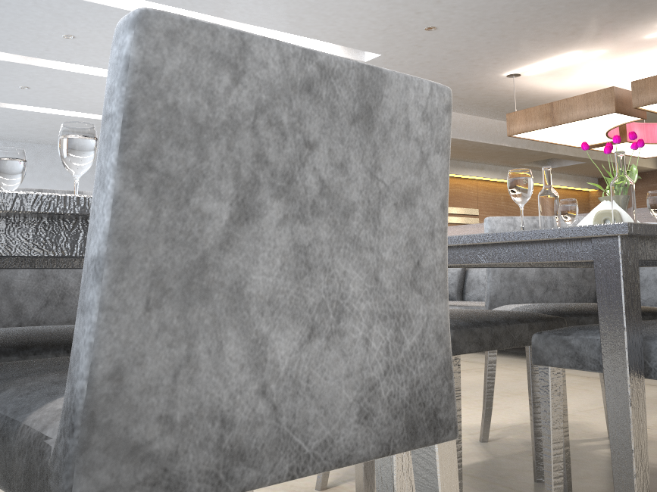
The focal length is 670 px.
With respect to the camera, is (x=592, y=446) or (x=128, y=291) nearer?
(x=128, y=291)

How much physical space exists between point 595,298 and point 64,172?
29.0ft

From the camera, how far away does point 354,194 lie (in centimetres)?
64

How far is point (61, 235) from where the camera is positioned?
2.18 feet

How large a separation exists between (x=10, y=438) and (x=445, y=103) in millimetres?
519

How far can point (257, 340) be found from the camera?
1.88 ft

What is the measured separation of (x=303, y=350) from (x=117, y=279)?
0.61 feet

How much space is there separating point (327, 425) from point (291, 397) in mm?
51

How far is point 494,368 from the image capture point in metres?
2.30

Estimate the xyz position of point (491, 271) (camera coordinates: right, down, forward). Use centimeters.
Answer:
(56, 9, 232)

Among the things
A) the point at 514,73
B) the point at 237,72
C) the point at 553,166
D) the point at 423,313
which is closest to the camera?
the point at 237,72

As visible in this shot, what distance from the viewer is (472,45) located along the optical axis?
5603mm

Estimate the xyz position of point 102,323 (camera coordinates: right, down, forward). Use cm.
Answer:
(-16, 6, 49)

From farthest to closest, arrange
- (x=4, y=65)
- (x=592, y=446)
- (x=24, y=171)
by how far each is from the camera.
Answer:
(x=4, y=65) → (x=592, y=446) → (x=24, y=171)

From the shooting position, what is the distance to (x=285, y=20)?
196 inches

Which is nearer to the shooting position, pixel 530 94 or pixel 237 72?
pixel 237 72

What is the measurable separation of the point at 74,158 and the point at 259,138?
18.0 inches

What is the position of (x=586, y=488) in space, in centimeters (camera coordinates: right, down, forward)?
(67, 63, 182)

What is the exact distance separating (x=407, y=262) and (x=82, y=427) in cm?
35

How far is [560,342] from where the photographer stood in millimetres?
1281

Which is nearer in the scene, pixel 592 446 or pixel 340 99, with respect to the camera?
pixel 340 99

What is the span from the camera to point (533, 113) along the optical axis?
6226 mm

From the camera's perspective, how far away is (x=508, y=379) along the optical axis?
3.68m
